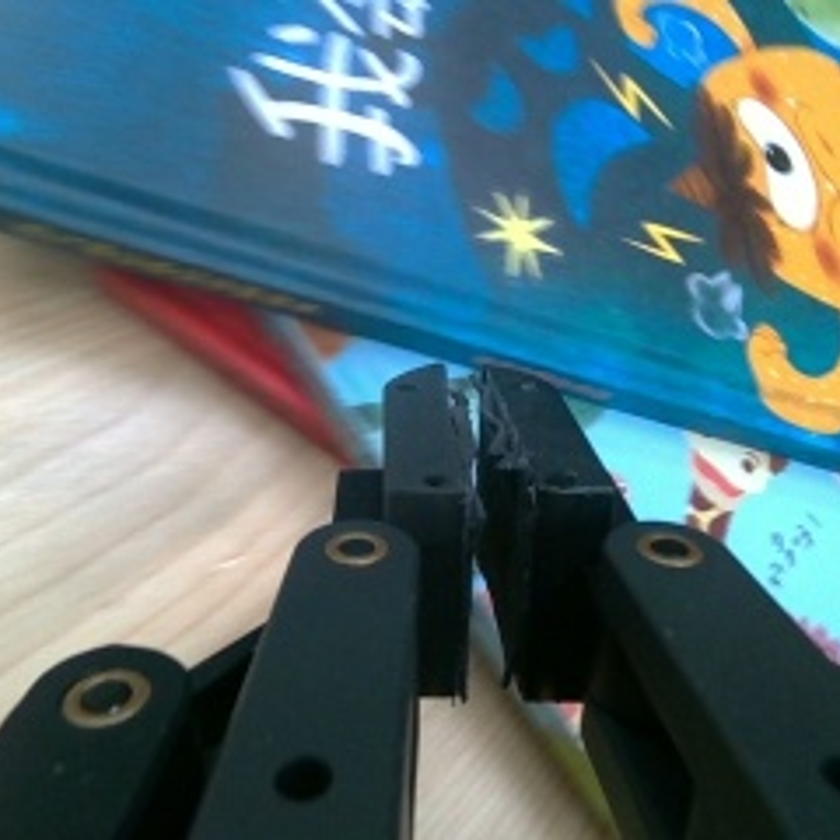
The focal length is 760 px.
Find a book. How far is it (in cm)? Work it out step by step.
Location: (215, 327)
Opposite edges: (218, 370), (257, 316)
Apparent size = √((257 − 218)² + (370 − 316)²) = 67 px
Actual size ≈ 1.2 cm
Depth = focal length × actual size / apparent size = 760 × 1.2 / 67 = 13.6 cm
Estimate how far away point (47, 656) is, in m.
0.121
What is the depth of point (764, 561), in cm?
15.4
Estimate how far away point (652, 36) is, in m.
0.183
